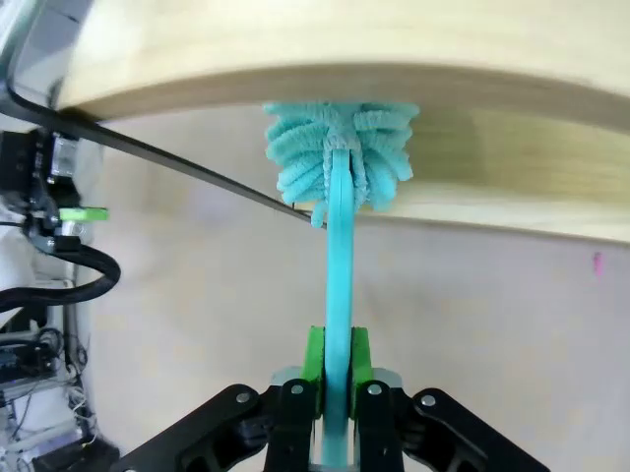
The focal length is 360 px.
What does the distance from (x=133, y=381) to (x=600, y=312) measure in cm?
64.0

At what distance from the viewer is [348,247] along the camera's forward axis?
122 mm

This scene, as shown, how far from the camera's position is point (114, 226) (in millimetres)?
487

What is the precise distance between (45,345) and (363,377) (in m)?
2.018

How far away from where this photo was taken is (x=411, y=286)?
14.55 inches

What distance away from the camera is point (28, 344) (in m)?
1.339

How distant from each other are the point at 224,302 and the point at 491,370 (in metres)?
0.325

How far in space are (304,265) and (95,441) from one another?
204.1cm

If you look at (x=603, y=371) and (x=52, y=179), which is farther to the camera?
(x=603, y=371)

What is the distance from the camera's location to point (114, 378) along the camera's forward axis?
1.581 ft

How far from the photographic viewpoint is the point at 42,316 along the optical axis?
4.831ft

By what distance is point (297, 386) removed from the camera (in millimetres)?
106

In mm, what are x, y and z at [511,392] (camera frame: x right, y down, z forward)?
(220, 166, 331)

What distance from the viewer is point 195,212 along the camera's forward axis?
17.57 inches

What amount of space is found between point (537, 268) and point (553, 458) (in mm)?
243

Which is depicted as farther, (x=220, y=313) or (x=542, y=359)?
(x=220, y=313)

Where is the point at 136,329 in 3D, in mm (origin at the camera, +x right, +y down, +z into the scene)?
(-262, 126, 469)

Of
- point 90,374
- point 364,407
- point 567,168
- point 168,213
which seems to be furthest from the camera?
point 90,374

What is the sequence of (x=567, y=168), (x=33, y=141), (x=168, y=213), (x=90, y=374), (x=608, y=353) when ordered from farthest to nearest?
1. (x=90, y=374)
2. (x=168, y=213)
3. (x=608, y=353)
4. (x=33, y=141)
5. (x=567, y=168)

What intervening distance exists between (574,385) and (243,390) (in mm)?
400

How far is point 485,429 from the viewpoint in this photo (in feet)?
0.275

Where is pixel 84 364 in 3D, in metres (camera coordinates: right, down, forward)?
(-1.326, 0.693, 1.667)

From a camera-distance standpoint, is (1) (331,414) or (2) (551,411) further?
(2) (551,411)
